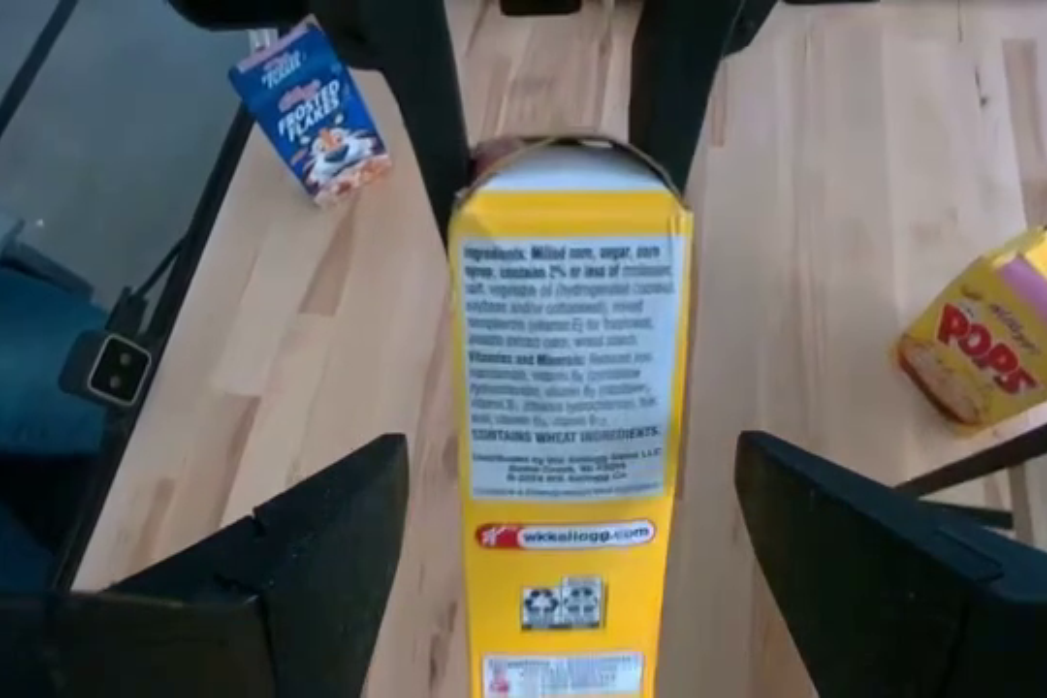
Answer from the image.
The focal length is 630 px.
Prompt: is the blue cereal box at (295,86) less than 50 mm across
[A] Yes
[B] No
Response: B

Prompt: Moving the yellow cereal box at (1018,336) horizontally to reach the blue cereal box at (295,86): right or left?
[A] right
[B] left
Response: B

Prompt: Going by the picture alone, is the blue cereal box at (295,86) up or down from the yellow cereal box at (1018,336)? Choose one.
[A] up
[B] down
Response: A

